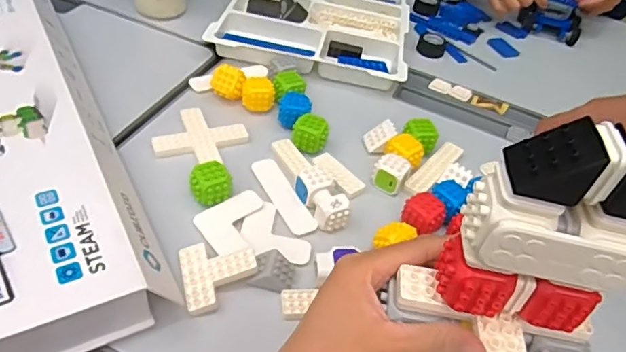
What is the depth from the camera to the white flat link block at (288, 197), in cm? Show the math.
Edges: (260, 160), (308, 233)
Real size across the view: about 9.0 cm
Apparent size = sqrt((308 - 260)^2 + (233 - 160)^2) = 87 px
Focal length: about 530 px
Depth = focal length * real size / apparent size = 530 * 9.0 / 87 = 54.8 cm
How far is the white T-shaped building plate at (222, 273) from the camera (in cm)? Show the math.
Edges: (180, 268), (258, 268)
Real size across the view: about 6.7 cm
Apparent size = 258 - 180 = 78 px
Depth = focal length * real size / apparent size = 530 * 6.7 / 78 = 45.5 cm
